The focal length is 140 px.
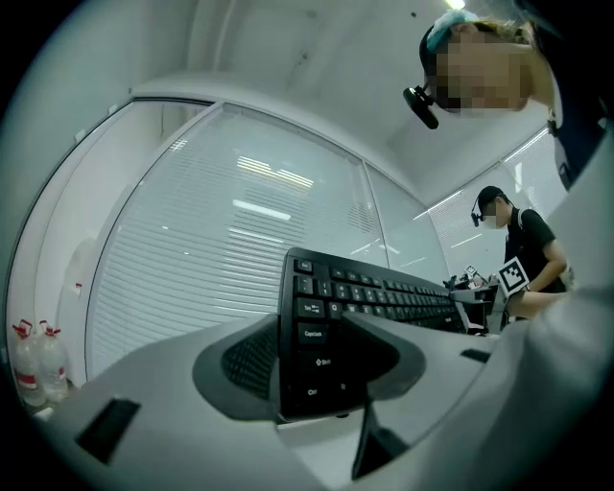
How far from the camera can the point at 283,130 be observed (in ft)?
2.834

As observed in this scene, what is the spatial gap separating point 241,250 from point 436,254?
172.3 centimetres

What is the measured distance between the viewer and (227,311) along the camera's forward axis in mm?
362

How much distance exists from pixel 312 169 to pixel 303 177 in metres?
0.123

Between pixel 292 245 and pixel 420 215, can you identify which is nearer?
pixel 292 245

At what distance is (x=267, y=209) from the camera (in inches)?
21.79

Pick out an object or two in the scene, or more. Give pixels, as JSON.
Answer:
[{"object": "keyboard", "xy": [384, 292]}]

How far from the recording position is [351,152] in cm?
108.8

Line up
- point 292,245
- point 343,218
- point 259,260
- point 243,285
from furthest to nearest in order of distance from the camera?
point 343,218 > point 292,245 > point 259,260 > point 243,285

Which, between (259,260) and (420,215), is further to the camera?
(420,215)

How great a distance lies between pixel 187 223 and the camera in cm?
39.3

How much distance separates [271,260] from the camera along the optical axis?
1.579 feet

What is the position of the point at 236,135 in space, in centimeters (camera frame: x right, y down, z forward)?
(-39.5, -61.4, 64.7)

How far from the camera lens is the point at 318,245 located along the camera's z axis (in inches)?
23.44

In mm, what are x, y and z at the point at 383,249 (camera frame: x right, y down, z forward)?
(441, 26, 785)

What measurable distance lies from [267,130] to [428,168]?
7.121 ft

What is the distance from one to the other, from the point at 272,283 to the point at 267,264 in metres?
0.067

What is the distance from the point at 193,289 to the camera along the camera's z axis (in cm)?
33.9
